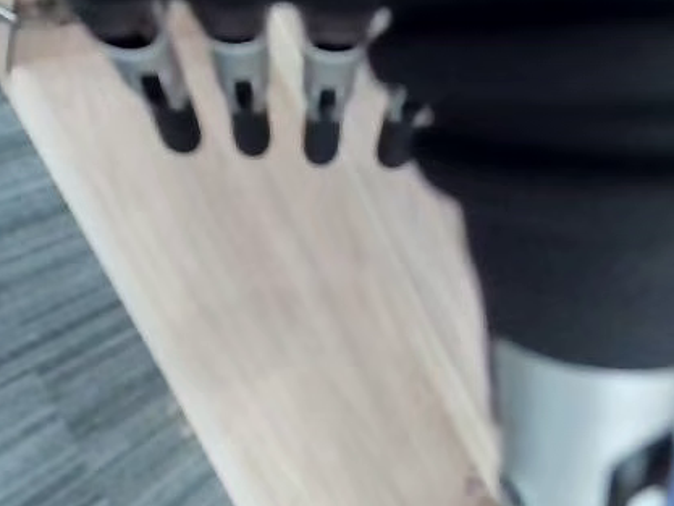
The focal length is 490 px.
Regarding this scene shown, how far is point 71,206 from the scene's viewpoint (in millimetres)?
580

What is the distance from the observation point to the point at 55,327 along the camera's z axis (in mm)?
553

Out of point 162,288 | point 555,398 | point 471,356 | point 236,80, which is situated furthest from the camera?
point 162,288

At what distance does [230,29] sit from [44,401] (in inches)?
21.90

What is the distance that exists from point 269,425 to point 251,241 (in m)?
0.236

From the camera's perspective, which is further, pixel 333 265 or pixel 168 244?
pixel 333 265

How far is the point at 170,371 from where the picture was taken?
1.944 ft

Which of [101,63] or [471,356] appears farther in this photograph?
[101,63]

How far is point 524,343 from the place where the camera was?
0.061 metres

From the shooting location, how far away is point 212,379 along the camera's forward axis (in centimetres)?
58.1

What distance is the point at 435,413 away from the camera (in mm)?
776

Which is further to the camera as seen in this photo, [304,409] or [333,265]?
[333,265]

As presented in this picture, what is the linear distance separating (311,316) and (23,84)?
0.439 meters

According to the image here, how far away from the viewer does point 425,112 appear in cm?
6.3

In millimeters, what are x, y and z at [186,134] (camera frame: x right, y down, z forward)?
(-49, -39, 158)

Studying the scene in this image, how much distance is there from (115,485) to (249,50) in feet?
1.918

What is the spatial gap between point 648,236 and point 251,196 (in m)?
0.630

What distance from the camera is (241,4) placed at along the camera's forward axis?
7.1 centimetres

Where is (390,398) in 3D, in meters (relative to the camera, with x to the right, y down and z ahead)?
(0.078, 0.213, 0.727)

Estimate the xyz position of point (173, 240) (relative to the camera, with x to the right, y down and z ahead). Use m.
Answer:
(-0.198, -0.017, 0.583)

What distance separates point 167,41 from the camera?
120 millimetres

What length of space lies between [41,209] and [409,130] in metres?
0.584

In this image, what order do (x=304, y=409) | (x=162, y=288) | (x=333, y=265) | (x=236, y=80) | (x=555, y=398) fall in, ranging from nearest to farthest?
(x=555, y=398)
(x=236, y=80)
(x=162, y=288)
(x=304, y=409)
(x=333, y=265)
